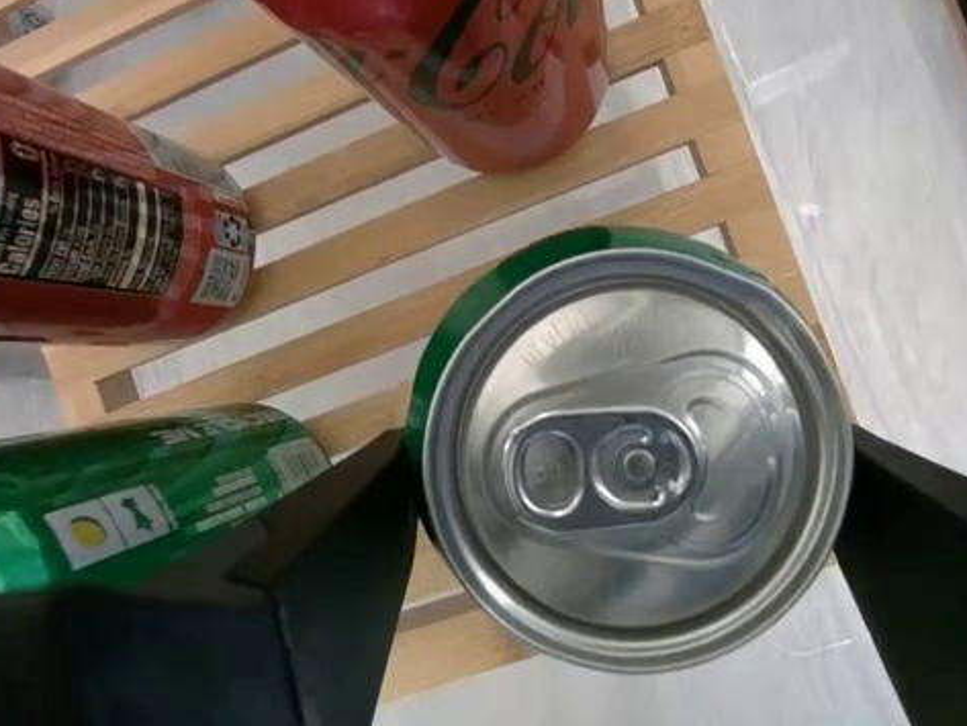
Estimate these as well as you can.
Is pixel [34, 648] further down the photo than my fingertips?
Yes.
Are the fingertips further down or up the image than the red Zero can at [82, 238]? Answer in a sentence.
In the image, the fingertips appear further down.
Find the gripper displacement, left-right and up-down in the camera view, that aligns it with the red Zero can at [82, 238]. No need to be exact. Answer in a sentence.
The lateral and vertical move bringing the gripper in line with the red Zero can at [82, 238] is 12 centimeters left and 3 centimeters up.
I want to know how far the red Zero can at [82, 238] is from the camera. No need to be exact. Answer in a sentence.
The camera sees the red Zero can at [82, 238] at a depth of 15 centimeters.
